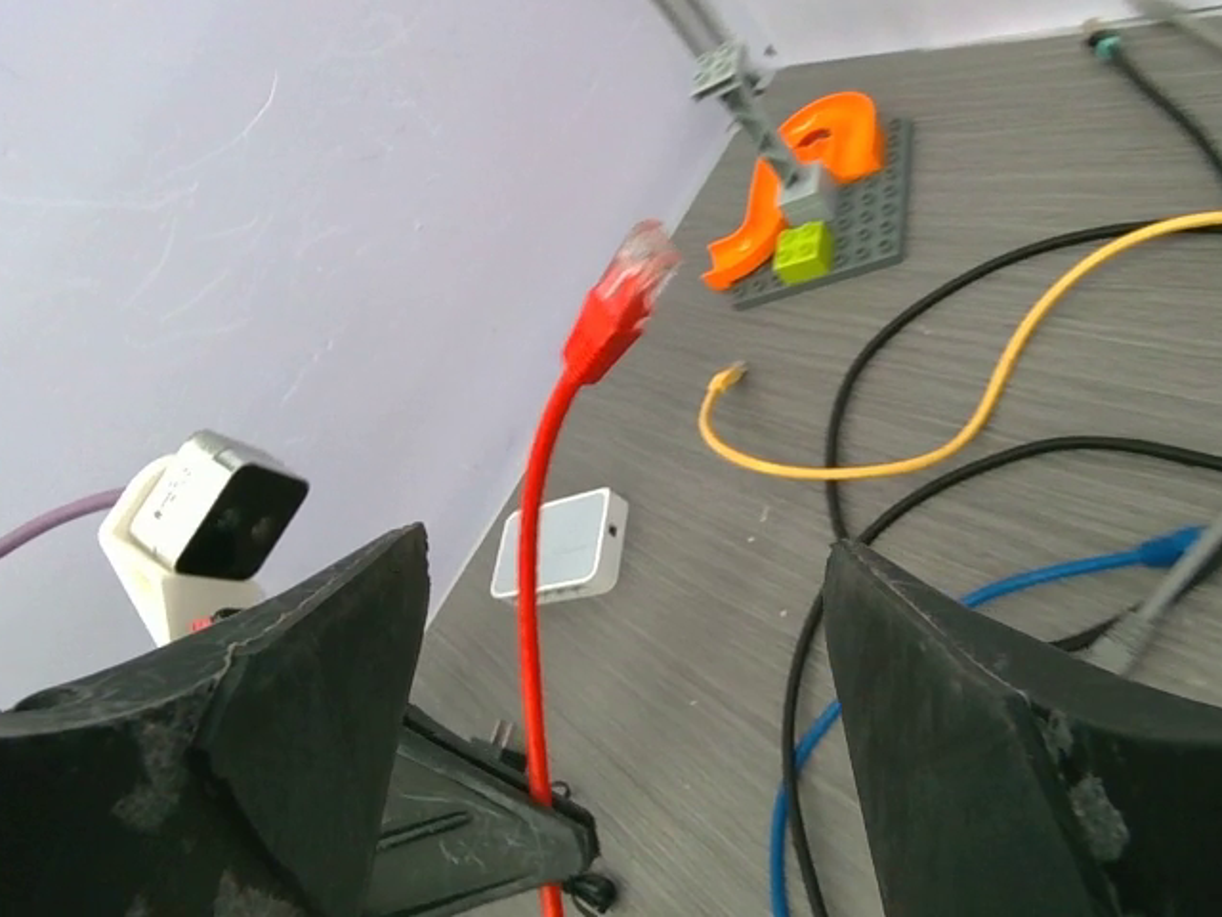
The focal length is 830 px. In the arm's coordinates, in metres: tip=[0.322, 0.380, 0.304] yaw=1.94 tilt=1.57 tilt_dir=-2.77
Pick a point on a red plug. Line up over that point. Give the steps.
Red plug: at (619, 304)
Spot straight below the gripper: (1077, 867)
Gap right in the image ~ 0.004 m
Gap up in the image ~ 0.061 m
Image right, in the arm's axes = (cos(yaw), sin(yaw)) = (cos(1.94), sin(1.94)) = (-0.361, 0.933)
Image up, in the arm's axes = (-sin(yaw), cos(yaw)) = (-0.933, -0.361)
Move = gap right * image right + gap up * image up = 0.004 * (-0.361, 0.933) + 0.061 * (-0.933, -0.361) = (-0.058, -0.018) m
New position = tip + move = (0.322, 0.380) + (-0.058, -0.018) = (0.264, 0.362) m
Length of the move = sqrt((-0.058)**2 + (-0.018)**2) = 0.061 m
Lined up before moving (within 0.02 m)? 0.061 >= 0.02, so no
